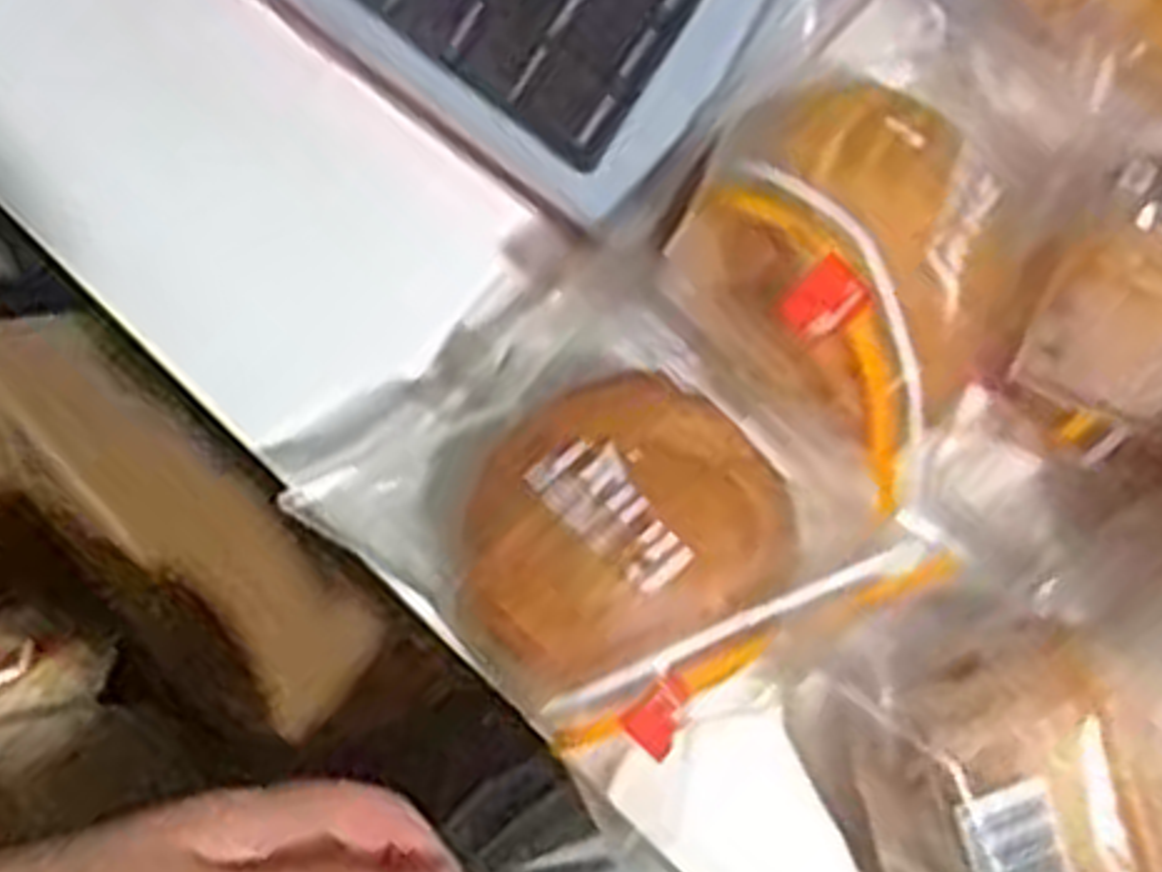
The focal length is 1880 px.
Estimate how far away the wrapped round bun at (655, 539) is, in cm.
44.2
